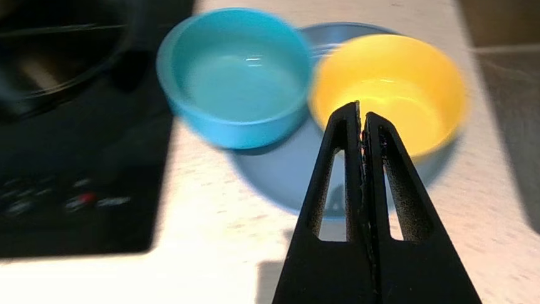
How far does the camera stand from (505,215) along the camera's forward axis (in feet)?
0.940

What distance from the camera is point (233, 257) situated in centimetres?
30.7

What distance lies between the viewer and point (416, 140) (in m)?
0.315

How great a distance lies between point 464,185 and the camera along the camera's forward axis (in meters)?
0.303

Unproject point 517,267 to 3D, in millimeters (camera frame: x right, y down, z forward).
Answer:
(172, 81, 266)

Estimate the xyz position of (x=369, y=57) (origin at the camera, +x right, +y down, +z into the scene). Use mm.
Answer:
(87, -82, 343)

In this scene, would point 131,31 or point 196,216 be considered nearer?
point 196,216

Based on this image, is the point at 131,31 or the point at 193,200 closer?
the point at 193,200

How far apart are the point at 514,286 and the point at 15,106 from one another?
1.488ft

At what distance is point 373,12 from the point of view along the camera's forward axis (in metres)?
0.418

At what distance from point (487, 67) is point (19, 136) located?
438 mm

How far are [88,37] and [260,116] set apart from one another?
0.244m

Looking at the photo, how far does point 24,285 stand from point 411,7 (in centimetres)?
42.5

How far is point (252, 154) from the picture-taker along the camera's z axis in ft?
1.092

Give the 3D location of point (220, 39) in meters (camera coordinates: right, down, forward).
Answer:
(-0.041, -0.096, 0.351)

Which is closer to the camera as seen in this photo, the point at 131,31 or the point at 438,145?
the point at 438,145

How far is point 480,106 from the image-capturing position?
33.9cm

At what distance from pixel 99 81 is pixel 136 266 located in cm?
19.6

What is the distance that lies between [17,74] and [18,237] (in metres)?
0.182

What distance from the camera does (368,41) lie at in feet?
1.108

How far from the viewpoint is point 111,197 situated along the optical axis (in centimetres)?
34.8
